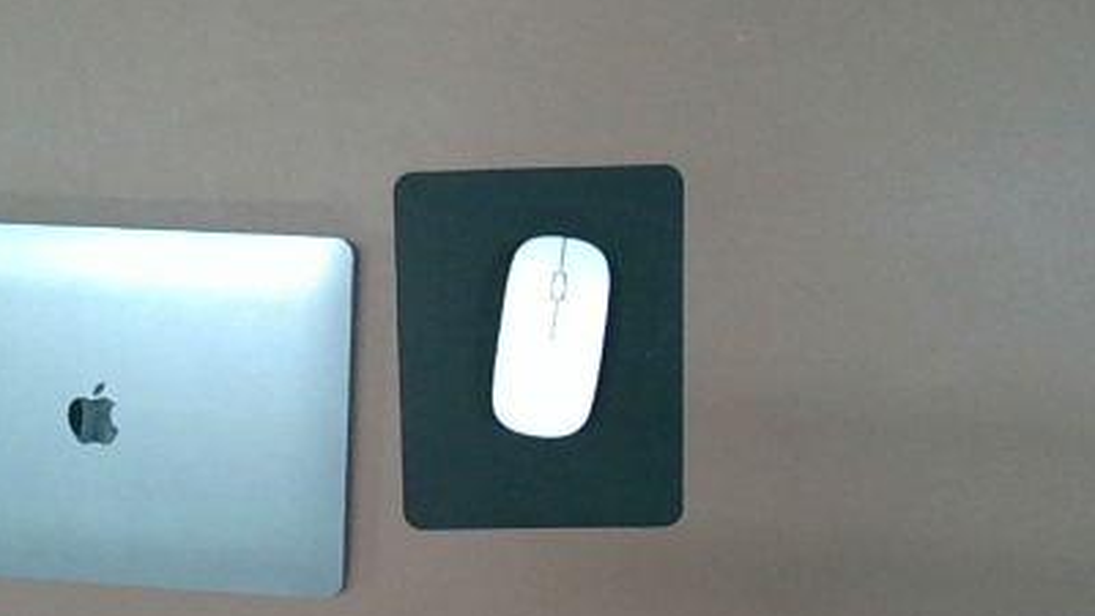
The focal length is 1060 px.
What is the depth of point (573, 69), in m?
0.59
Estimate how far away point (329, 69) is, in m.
0.60
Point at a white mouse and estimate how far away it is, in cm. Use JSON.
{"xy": [554, 294], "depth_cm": 58.6}
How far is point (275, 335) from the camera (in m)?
0.61
